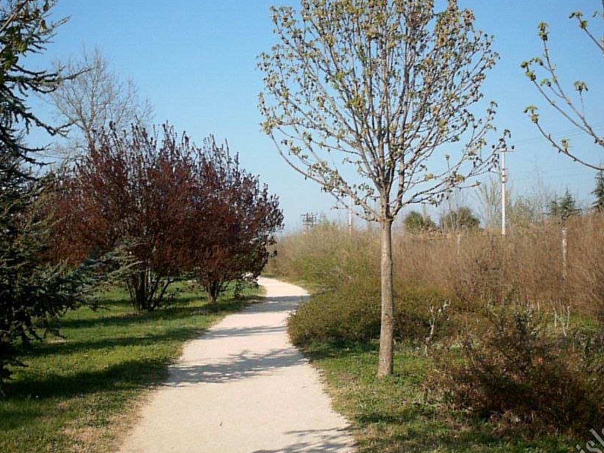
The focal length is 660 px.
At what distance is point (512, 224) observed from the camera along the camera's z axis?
731 inches

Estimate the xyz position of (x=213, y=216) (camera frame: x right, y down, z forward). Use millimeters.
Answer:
(-3023, -339, 22566)

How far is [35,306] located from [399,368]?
5568mm

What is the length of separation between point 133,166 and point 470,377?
16.3 m

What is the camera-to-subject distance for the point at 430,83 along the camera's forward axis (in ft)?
29.3

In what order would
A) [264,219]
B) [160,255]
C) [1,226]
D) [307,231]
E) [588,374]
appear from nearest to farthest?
[588,374] → [1,226] → [160,255] → [264,219] → [307,231]

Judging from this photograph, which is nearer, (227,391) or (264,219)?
(227,391)

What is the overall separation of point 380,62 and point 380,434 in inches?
191

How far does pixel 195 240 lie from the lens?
21541 mm

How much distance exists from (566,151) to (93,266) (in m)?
7.34

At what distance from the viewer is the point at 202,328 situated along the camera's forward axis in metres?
18.0

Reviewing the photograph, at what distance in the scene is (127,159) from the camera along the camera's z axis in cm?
2146

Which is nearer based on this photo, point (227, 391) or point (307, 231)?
point (227, 391)

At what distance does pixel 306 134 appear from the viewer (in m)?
9.42

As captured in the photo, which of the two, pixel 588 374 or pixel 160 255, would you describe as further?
pixel 160 255

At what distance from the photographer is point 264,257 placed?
86.7 feet

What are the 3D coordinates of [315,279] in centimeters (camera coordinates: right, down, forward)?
(62, 244, 3041)

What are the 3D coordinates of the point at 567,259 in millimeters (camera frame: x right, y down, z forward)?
(5790, 727, 14548)

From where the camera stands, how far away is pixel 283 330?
56.0ft

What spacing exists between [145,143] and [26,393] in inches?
549

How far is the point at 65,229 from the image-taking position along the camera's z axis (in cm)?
1933

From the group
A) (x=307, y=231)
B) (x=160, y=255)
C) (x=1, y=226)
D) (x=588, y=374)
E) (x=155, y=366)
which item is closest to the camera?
(x=588, y=374)

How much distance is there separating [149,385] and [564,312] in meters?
8.28
